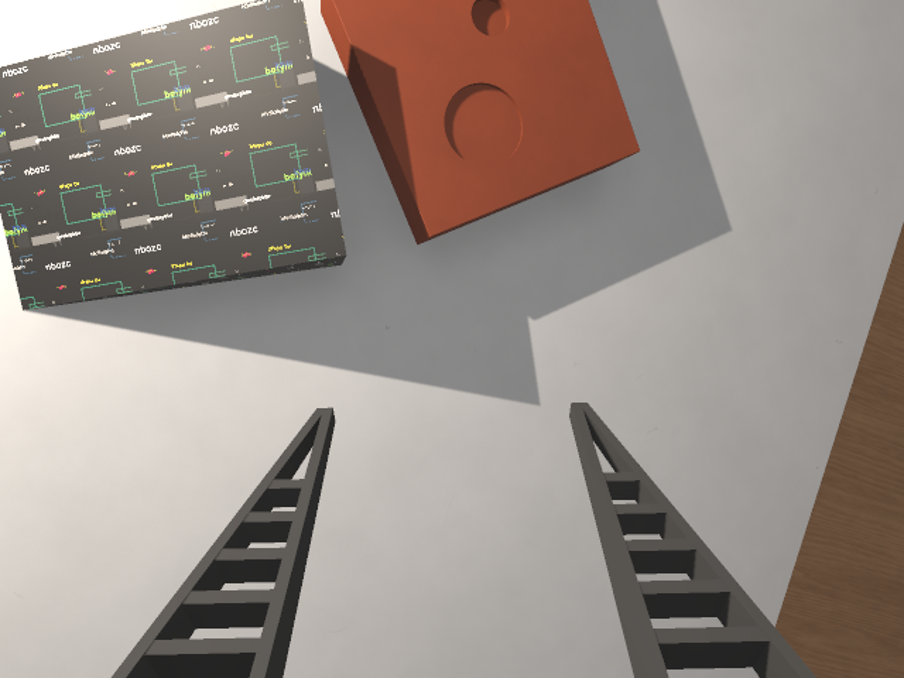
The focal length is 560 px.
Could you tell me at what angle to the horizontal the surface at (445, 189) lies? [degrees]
0 deg
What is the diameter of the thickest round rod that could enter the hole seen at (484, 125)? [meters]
0.05 m
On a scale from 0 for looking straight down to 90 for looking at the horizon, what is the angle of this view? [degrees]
13 deg
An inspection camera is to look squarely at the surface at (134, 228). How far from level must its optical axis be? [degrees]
68 deg
